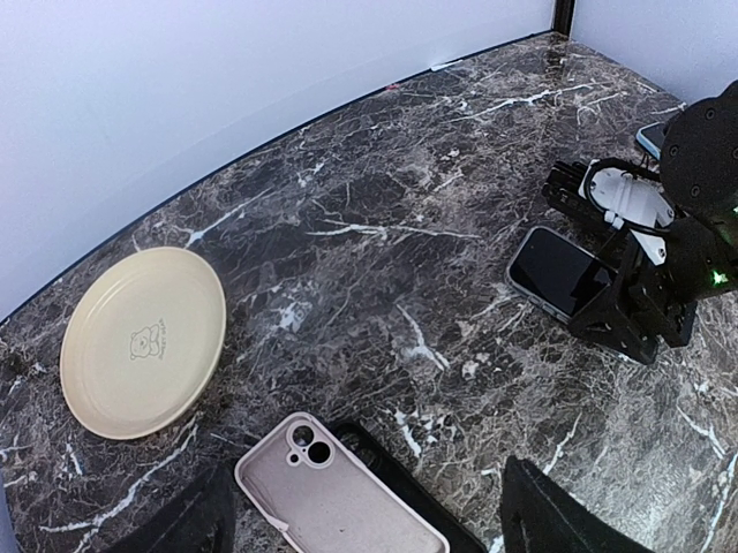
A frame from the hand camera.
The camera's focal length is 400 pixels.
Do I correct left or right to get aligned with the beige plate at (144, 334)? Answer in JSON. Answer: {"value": "left"}
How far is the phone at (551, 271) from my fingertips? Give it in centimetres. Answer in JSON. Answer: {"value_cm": 29.5}
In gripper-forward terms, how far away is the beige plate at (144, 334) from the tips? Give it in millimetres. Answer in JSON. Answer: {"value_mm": 233}
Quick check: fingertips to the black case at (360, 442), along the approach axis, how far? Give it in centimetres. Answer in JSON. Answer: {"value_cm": 14.2}
